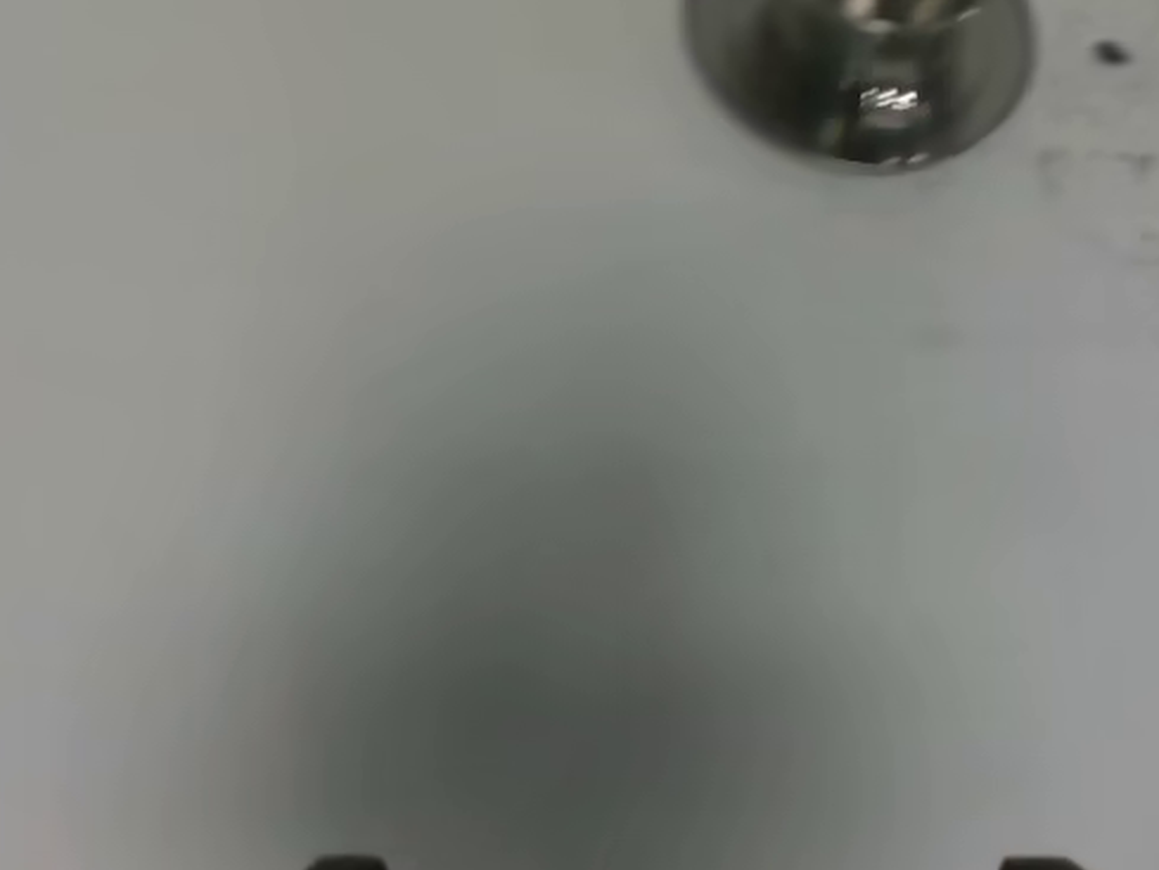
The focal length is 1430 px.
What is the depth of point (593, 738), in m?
0.34
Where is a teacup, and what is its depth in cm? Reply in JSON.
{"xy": [861, 50], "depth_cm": 38.2}
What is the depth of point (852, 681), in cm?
35.1
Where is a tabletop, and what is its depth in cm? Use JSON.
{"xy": [600, 527], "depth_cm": 36.0}
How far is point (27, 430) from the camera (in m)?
0.35
